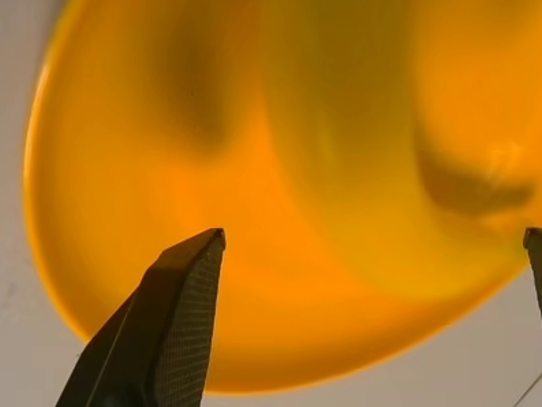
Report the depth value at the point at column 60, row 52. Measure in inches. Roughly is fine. 4 inches
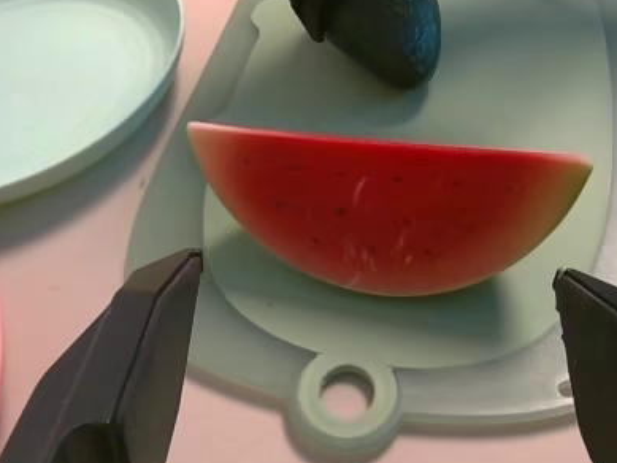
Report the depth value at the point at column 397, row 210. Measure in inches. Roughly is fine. 8 inches
